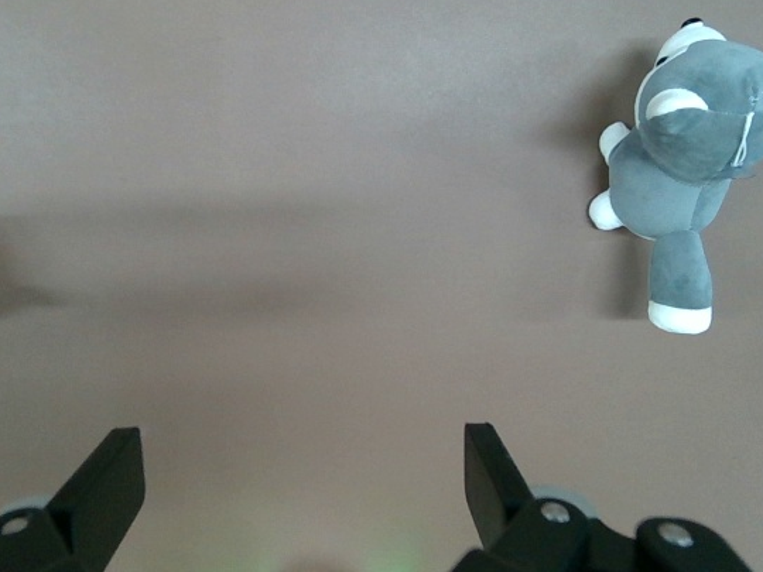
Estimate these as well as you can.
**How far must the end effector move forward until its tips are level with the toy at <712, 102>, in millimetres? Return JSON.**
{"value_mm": 271}

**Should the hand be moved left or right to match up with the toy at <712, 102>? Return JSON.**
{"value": "right"}

